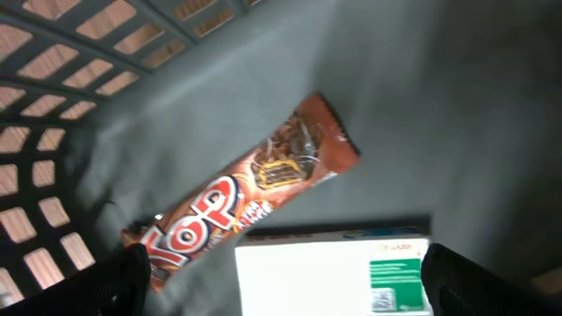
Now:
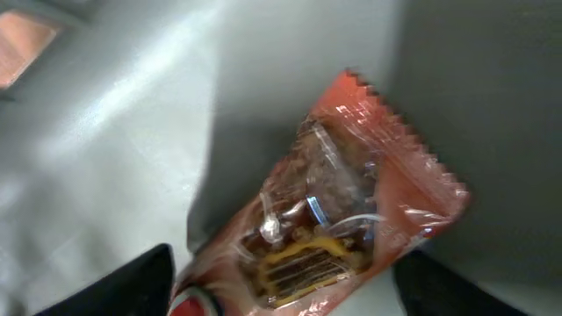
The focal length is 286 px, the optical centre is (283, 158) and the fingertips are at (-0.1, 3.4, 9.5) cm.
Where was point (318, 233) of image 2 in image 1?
[290, 158]
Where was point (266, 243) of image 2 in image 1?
[266, 159]
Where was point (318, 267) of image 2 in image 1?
[286, 173]
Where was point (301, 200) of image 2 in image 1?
[286, 142]
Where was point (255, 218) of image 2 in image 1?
[263, 147]
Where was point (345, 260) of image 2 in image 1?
[299, 173]
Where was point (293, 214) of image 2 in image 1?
[281, 148]
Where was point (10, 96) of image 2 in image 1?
[152, 71]
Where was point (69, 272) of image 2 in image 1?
[144, 172]
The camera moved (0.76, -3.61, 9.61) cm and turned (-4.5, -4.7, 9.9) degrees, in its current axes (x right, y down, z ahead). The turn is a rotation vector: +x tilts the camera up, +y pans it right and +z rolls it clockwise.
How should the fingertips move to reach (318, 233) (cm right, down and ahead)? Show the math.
In image 1: (290, 158)
Lens distortion: small
With the camera's turn undone = (290, 158) rotated by (4.5, 4.7, -9.9) degrees = (311, 132)
Shift in y = 132 - 233 = -101 px
Pixels from centre = 132 - 158 = -26 px
Depth = (focal length * move down - pixels from centre * move ahead) / shift = (286 * (-3.61) - (-26) * 9.61) / (-101) = (-1032.46 - (-249.86)) / (-101) = -782.6 / (-101) = 7.7 cm
Right of the camera = (x - centre x) * depth / focal length = (318 - 283) * 7.7 / 286 = 0.9 cm
Down from the camera = (y - centre y) * depth / focal length = (233 - 158) * 7.7 / 286 = 2.0 cm
From the fingertips = (right, down, depth) - fingertips = (0.9, 2.0, 7.7) - (-0.1, 3.4, 9.5) = (1.0, -1.4, -1.8) cm
Would closing now pinch that exact spot? no
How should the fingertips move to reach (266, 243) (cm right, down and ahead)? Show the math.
In image 1: (266, 159)
Lens distortion: small
With the camera's turn undone = (266, 159) rotated by (4.5, 4.7, -9.9) degrees = (288, 138)
Shift in y = 138 - 243 = -105 px
Pixels from centre = 138 - 158 = -20 px
Depth = (focal length * move down - pixels from centre * move ahead) / shift = (286 * (-3.61) - (-20) * 9.61) / (-105) = (-1032.46 - (-192.2)) / (-105) = -840.26 / (-105) = 8.0 cm
Right of the camera = (x - centre x) * depth / focal length = (266 - 283) * 8.0 / 286 = -0.5 cm
Down from the camera = (y - centre y) * depth / focal length = (243 - 158) * 8.0 / 286 = 2.4 cm
From the fingertips = (right, down, depth) - fingertips = (-0.5, 2.4, 8.0) - (-0.1, 3.4, 9.5) = (-0.4, -1.0, -1.5) cm
Would closing now pinch that exact spot? maybe
